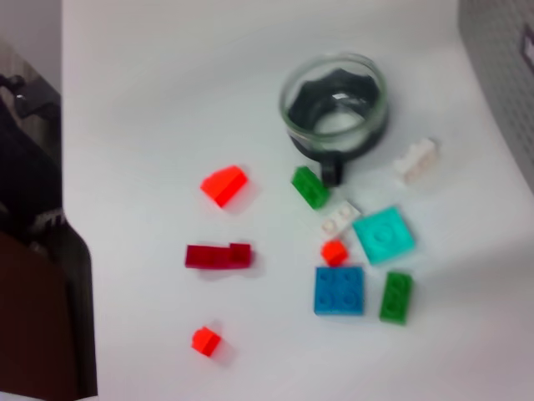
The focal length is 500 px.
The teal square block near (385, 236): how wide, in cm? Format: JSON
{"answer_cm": 3.1}

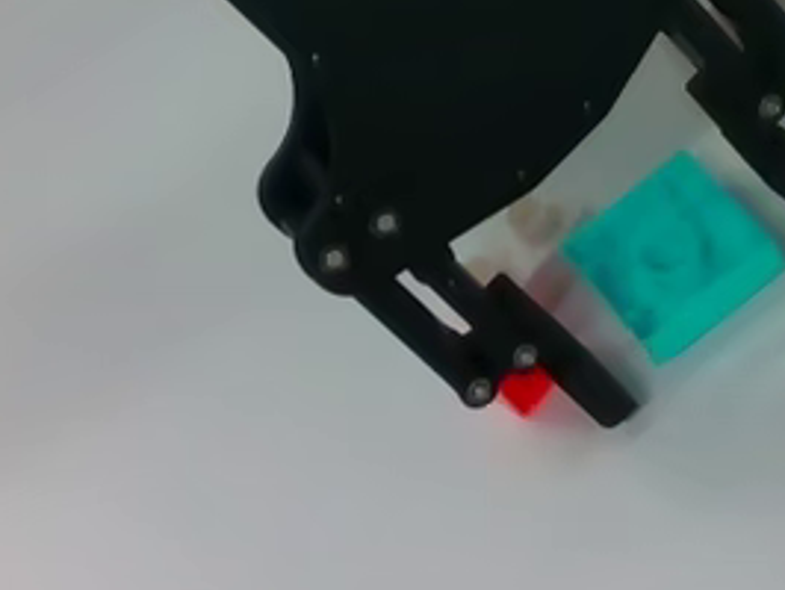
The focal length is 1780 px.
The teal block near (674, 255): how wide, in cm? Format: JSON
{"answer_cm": 3.1}

